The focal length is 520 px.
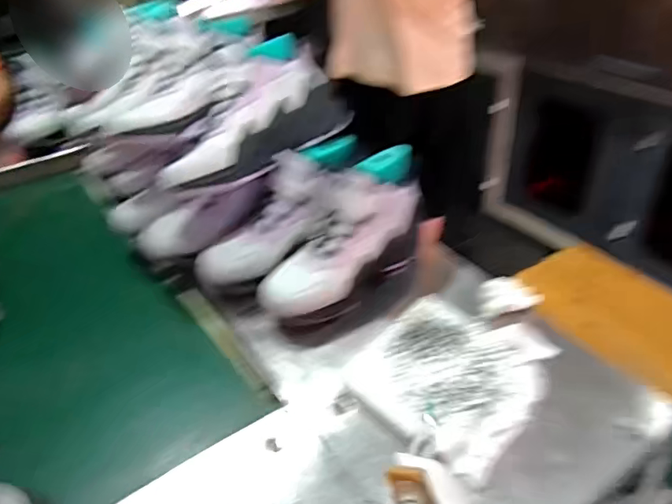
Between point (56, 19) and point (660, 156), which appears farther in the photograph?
point (660, 156)

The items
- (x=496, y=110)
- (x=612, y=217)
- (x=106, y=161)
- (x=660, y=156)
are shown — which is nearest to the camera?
(x=106, y=161)

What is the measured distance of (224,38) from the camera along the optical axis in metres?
0.643

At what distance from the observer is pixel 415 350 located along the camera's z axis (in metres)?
0.542

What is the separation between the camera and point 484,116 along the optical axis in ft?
6.354

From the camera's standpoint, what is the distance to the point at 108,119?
2.143ft

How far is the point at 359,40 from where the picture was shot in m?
1.116

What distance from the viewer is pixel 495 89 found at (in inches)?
73.08

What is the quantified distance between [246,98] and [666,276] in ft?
4.676

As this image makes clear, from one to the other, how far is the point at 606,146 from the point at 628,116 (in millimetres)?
102

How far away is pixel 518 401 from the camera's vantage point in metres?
0.485

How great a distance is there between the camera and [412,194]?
646mm

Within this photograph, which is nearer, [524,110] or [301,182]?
[301,182]

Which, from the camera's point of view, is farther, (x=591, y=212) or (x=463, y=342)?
(x=591, y=212)

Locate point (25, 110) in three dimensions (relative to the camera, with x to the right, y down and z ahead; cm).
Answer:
(-60.6, -27.6, 102.4)

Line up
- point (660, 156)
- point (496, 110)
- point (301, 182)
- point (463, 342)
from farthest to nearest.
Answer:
1. point (496, 110)
2. point (660, 156)
3. point (301, 182)
4. point (463, 342)

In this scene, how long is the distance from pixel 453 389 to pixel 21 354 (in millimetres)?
527

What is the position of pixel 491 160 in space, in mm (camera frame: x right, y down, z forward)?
(579, -342, 1946)

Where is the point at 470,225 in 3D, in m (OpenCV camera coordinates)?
(0.539, -0.105, 2.083)

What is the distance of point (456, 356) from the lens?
529 mm

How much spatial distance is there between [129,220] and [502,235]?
1609mm

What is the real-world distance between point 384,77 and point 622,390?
0.815m

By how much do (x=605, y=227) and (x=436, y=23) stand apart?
897mm
